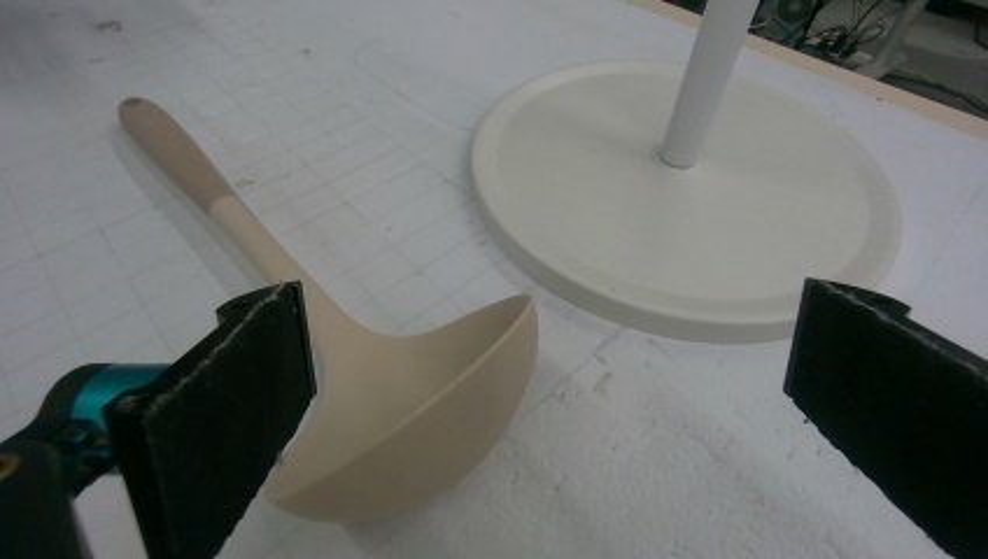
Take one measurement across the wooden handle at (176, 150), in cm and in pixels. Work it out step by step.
Physical size ≈ 2.1 cm
Edge pixels: (160, 167), (189, 137)
Size in the image = sqrt((189 - 160)^2 + (167 - 137)^2) = 42 px
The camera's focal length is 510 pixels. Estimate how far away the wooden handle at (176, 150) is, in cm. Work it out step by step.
Depth = focal length * physical size / size in the image = 510 * 2.1 / 42 = 25.5 cm
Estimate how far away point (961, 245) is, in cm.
23.4
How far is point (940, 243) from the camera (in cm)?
23.5
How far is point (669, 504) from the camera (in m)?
0.156
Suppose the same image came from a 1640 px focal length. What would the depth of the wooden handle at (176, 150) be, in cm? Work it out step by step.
Depth = focal length * physical size / size in the image = 1640 * 2.1 / 42 = 82.0 cm
